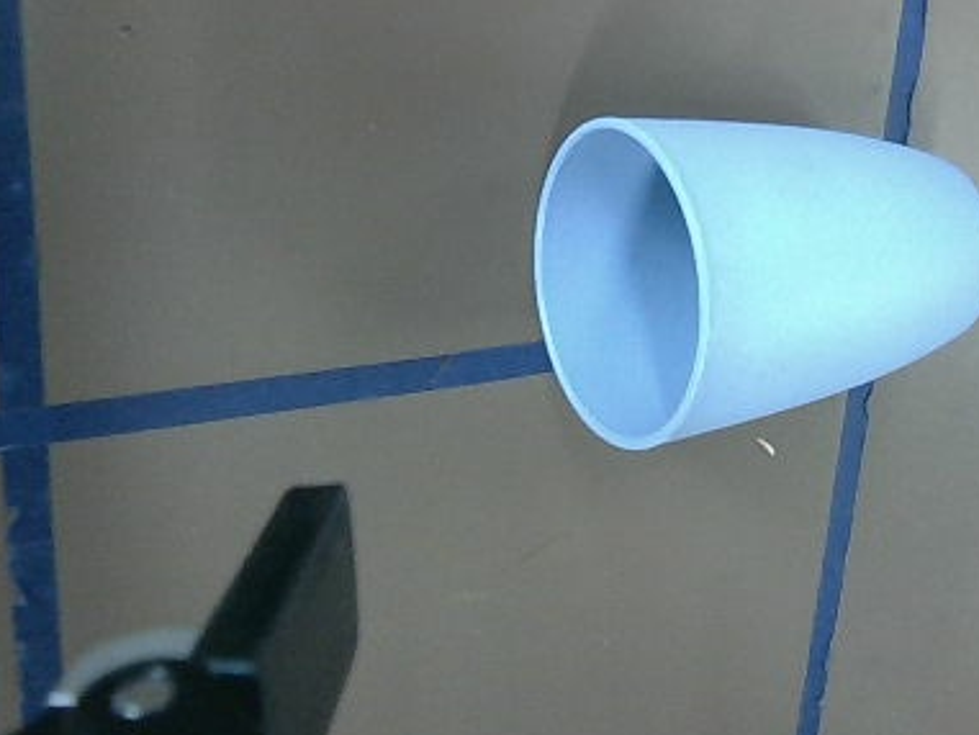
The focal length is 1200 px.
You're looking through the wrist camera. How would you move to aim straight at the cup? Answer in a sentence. The gripper is lined up with the cup once it moves 1.1 centimetres right and 0.4 centimetres up.
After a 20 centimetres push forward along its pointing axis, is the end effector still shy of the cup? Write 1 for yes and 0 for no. 0
